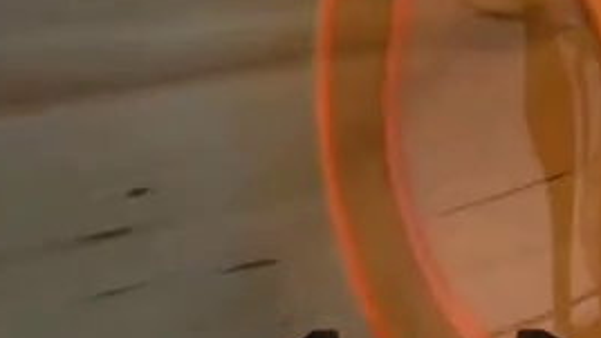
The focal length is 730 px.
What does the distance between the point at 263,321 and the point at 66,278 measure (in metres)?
0.028

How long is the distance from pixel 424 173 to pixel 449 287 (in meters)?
0.020

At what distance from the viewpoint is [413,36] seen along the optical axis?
0.115m

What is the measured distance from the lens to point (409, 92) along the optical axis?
0.114 m

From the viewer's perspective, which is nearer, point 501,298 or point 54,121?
point 54,121

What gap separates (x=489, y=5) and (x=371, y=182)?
1.42 inches

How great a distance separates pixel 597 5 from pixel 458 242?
51 millimetres

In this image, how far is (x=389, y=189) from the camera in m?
0.114

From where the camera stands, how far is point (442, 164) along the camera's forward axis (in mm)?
117

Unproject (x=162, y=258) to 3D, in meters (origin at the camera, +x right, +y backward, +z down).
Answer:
(-0.019, -0.101, 0.012)

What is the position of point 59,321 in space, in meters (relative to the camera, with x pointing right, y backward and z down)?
(-0.031, -0.096, 0.020)

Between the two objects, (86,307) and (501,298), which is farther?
(501,298)

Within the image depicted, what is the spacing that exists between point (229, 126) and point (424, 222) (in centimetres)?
3.5

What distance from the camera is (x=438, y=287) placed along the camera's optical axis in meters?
0.117

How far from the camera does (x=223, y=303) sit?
0.341ft

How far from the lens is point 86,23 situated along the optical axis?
9.7cm

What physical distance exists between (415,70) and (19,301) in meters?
0.066

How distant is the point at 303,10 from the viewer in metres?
0.108

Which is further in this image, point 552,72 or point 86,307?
point 552,72

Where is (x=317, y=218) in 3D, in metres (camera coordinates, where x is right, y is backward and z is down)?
(0.003, -0.109, 0.007)

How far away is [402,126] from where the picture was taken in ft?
0.375
